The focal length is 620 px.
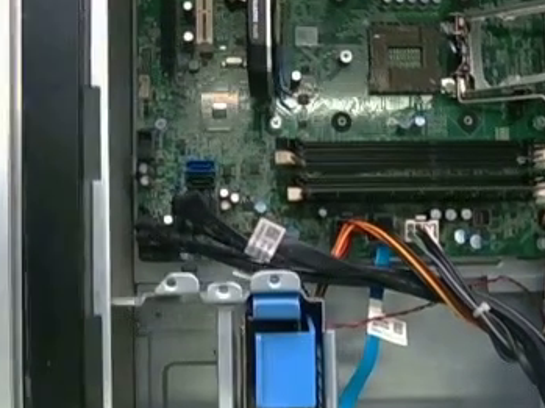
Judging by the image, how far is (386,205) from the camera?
14.03 inches

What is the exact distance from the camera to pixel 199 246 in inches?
11.92

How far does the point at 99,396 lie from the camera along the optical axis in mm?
199

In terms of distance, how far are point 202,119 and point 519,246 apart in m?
0.201

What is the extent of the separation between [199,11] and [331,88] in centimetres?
8.7

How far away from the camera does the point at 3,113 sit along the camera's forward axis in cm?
38.7

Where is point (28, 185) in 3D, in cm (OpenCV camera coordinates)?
(-7.8, -0.6, 20.3)

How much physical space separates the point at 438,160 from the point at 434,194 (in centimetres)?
2.3

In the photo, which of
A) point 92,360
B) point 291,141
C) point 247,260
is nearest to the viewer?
point 92,360

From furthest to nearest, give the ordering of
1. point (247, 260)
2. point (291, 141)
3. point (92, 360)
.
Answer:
1. point (291, 141)
2. point (247, 260)
3. point (92, 360)

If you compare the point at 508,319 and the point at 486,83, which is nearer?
the point at 508,319

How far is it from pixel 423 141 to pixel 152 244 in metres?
0.166

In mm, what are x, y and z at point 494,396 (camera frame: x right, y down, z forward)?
(136, 118, 366)

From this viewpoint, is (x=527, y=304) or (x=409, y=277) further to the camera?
(x=527, y=304)

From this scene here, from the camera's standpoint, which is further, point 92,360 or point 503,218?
point 503,218

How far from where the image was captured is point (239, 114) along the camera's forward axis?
1.209 ft

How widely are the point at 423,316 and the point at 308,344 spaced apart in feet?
0.588

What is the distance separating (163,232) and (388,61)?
6.58 inches

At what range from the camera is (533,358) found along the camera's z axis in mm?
282

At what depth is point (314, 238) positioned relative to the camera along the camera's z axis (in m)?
0.357

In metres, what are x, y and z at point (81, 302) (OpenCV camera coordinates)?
(-0.061, 0.032, 0.199)

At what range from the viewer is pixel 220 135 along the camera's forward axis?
1.202ft

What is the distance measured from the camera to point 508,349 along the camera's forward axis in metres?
0.296
